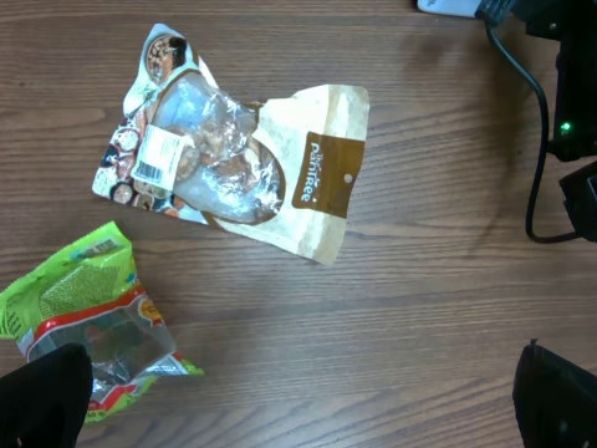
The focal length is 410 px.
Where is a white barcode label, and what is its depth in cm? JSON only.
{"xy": [156, 159], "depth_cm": 34.2}
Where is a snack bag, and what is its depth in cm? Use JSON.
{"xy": [244, 168], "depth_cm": 35.6}
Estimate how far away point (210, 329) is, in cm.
37.2
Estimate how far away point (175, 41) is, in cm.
33.1
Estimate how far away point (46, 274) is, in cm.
30.9
